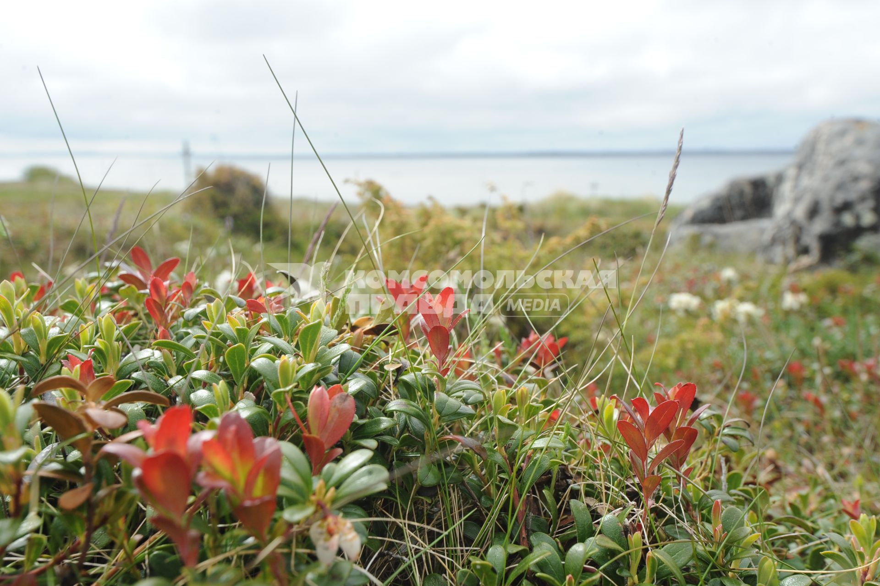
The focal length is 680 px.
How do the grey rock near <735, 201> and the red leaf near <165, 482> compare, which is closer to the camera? The red leaf
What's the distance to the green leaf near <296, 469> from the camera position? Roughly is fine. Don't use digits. Twenty centimetres
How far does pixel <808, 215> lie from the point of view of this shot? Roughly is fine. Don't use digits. One hundred seventy-one centimetres
